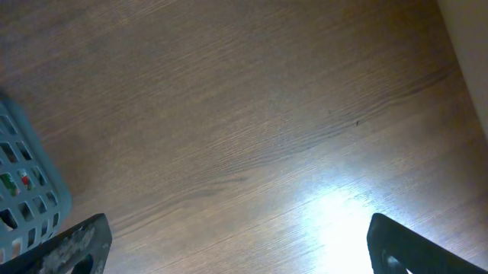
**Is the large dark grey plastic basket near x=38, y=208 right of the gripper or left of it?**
Left!

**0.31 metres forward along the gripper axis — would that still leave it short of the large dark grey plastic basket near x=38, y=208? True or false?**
False.

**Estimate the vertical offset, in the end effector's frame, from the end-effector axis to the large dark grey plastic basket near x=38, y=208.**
Down: 0.124 metres.

